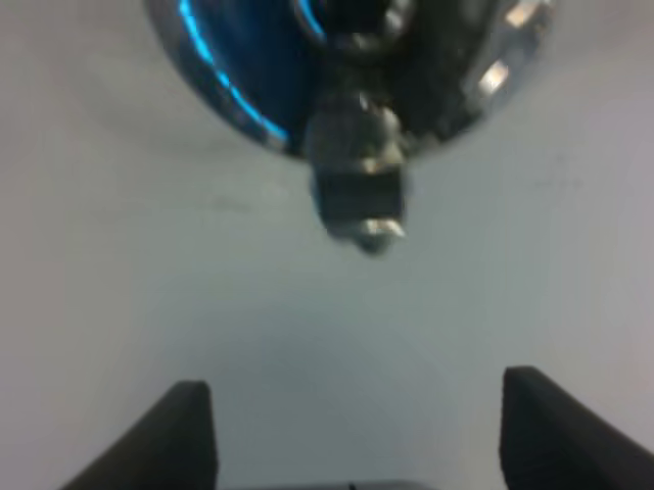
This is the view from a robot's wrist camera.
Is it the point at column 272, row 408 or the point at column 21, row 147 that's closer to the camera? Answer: The point at column 21, row 147.
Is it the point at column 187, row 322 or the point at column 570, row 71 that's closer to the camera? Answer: The point at column 570, row 71.
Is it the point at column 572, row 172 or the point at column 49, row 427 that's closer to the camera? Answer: The point at column 572, row 172.
